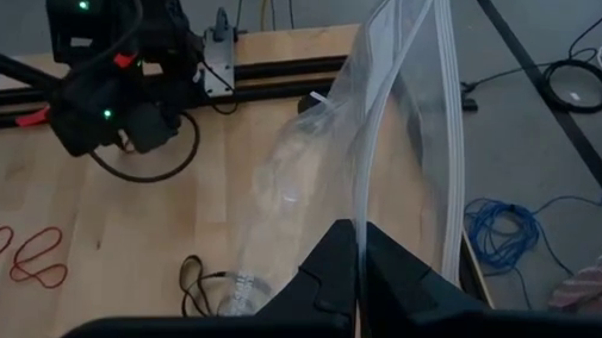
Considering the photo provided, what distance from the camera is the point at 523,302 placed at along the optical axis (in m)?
1.168

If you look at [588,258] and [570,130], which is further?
[570,130]

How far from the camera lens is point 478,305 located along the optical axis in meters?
0.060

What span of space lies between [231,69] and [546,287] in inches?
46.16

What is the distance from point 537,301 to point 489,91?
0.935m

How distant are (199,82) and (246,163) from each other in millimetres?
176

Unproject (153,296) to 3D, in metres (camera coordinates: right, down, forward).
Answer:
(-0.190, 0.165, 0.502)

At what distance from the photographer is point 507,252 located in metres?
1.256

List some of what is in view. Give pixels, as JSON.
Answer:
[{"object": "clear plastic bag", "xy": [389, 113]}]

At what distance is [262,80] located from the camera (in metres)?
0.713

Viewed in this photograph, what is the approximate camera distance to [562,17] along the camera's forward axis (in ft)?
6.540

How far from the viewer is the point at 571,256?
1249 millimetres

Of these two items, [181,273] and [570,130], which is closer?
[181,273]

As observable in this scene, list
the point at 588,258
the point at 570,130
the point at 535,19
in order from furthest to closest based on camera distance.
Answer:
the point at 535,19 > the point at 570,130 > the point at 588,258

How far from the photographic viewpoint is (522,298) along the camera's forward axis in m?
1.178

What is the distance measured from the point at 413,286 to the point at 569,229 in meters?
1.553

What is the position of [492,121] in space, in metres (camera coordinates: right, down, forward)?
(0.808, -0.198, 1.596)

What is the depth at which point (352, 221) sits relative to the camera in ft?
0.333
